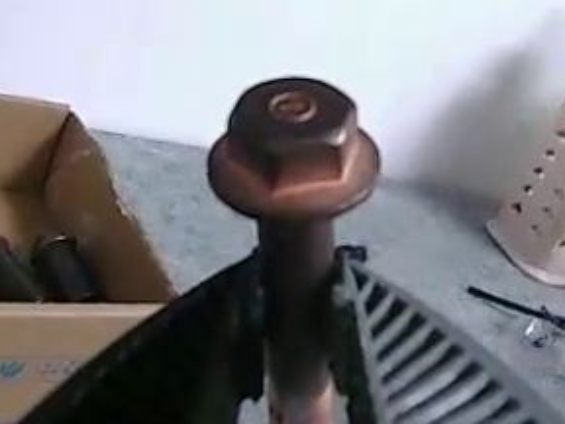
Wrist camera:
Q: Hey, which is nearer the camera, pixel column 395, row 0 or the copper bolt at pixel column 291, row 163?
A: the copper bolt at pixel column 291, row 163
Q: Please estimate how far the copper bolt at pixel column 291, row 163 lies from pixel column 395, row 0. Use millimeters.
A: 486 millimeters
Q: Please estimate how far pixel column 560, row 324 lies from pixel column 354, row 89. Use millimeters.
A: 205 millimeters
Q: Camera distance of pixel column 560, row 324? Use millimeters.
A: 575 millimeters
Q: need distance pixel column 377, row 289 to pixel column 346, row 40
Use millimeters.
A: 467 millimeters
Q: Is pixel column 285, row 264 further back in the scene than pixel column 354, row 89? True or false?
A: false
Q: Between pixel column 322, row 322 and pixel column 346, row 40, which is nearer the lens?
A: pixel column 322, row 322
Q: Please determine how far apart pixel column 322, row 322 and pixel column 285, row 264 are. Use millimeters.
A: 11 millimeters
